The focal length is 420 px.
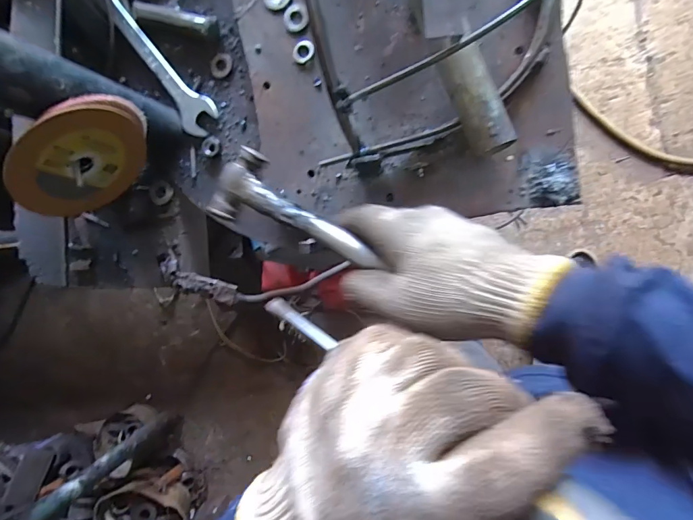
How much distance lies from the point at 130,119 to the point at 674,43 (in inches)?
52.16

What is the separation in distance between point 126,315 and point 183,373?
0.896ft

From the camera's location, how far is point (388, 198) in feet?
1.261

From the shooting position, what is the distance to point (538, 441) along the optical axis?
143 millimetres

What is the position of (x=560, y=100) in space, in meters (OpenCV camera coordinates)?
(0.178, -0.132, 0.346)

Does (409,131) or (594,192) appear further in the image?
(594,192)

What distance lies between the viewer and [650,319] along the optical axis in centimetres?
20.4

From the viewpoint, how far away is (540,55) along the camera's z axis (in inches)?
12.92

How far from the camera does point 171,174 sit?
459 mm

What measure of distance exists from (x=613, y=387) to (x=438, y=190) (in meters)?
0.211

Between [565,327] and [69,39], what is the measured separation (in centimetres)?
58.9

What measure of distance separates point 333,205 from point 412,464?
10.99 inches

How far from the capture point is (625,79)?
1.091 metres

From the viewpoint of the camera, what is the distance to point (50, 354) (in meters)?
1.487

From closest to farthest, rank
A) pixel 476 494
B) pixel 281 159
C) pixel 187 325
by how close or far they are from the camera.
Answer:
pixel 476 494
pixel 281 159
pixel 187 325

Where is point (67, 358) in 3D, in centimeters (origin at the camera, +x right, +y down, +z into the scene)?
(-100.6, 35.6, 151.2)

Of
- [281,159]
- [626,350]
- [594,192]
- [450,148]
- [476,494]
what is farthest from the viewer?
[594,192]

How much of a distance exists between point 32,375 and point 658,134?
6.837 ft

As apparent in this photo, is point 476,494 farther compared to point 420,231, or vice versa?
point 420,231

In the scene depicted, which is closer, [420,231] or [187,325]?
[420,231]

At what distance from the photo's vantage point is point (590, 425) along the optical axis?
0.152 m

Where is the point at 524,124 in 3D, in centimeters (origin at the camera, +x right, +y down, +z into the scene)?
(15.1, -11.5, 35.3)

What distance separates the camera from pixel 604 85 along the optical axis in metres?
1.104
